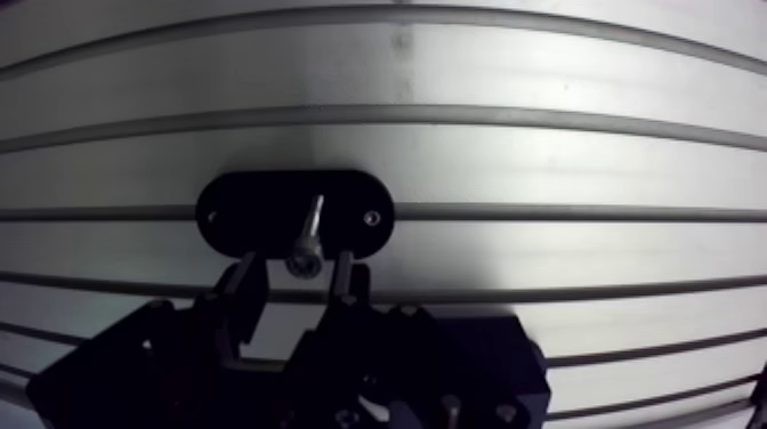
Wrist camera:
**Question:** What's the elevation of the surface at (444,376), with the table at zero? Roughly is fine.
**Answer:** 130 mm.

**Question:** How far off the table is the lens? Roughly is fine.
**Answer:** 214 mm.

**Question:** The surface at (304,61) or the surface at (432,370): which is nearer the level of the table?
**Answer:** The surface at (304,61).

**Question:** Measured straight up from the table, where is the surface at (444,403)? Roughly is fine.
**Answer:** 140 mm.

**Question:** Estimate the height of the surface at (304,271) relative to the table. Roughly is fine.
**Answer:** 54 mm.

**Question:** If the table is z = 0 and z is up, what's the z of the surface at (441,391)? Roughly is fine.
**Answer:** 135 mm.

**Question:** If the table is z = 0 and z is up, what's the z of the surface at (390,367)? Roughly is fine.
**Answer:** 114 mm.

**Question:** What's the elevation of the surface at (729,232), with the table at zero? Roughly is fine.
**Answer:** 0 mm.

